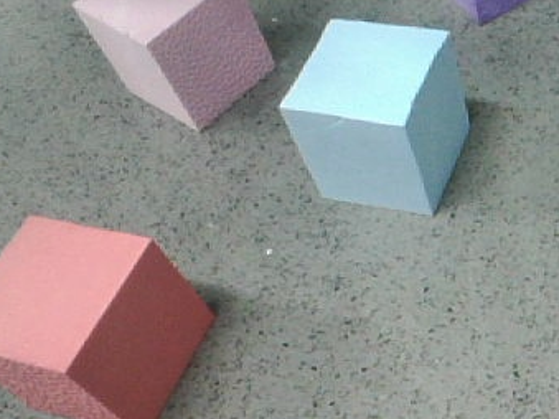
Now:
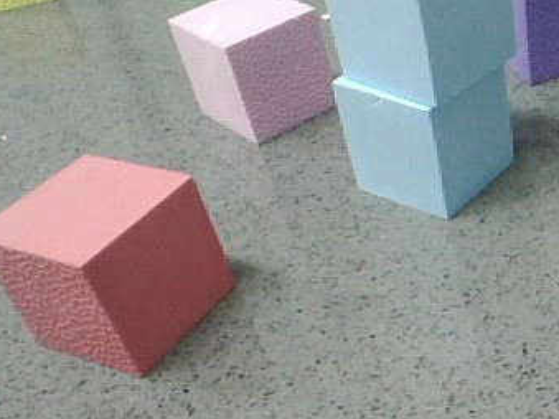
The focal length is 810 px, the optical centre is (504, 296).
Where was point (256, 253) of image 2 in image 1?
[227, 276]
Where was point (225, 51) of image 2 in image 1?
[146, 47]
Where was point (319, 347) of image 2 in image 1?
[313, 387]
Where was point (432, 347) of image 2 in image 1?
[425, 377]
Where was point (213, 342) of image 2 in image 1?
[206, 390]
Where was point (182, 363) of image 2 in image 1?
[180, 418]
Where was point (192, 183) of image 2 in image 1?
[153, 246]
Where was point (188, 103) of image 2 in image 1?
[111, 77]
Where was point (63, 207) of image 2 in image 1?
[25, 292]
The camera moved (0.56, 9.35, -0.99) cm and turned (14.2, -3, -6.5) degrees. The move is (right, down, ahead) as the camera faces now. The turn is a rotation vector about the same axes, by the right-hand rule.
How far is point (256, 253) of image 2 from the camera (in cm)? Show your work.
In image 1: (227, 276)
Lens distortion: small
Without the rotation = (227, 276) rotated by (-14.2, 3, 6.5) degrees = (261, 449)
Parallax in y = 449 - 253 = 196 px
Pixels from centre = 449 - 296 = 153 px
Depth = (focal length · move down - pixels from centre · move ahead) / parallax = (810 · 9.35 - 153 · (-0.99)) / 196 = (7573.5 - (-151.47)) / 196 = 7724.97 / 196 = 39.4 cm
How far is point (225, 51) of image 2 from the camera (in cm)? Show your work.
In image 1: (146, 47)
Lens distortion: small
Without the rotation = (146, 47) rotated by (-14.2, 3, 6.5) degrees = (229, 224)
Parallax in y = 224 - 51 = 173 px
Pixels from centre = 224 - 296 = -72 px
Depth = (focal length · move down - pixels from centre · move ahead) / parallax = (810 · 9.35 - (-72) · (-0.99)) / 173 = (7573.5 - 71.28) / 173 = 7502.22 / 173 = 43.4 cm
